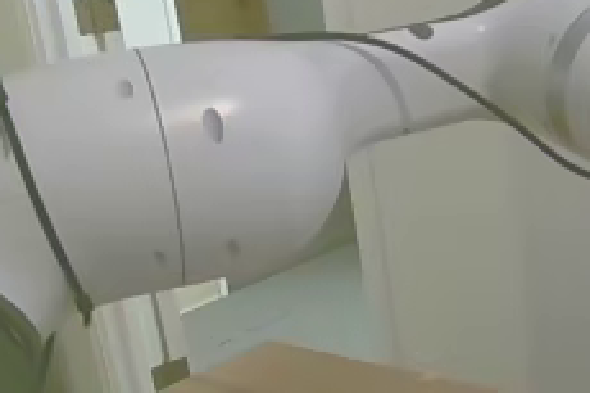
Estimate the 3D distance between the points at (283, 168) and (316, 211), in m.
0.032
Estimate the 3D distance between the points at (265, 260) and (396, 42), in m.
0.172
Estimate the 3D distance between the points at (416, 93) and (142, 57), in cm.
17.5
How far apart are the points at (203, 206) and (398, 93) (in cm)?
18.5
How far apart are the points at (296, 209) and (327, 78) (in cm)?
6.5
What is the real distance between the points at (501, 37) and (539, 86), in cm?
5.1
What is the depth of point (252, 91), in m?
0.411
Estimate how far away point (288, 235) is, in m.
0.434
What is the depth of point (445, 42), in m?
0.572
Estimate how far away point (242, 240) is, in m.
0.420
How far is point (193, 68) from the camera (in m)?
0.409
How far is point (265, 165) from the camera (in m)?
0.411
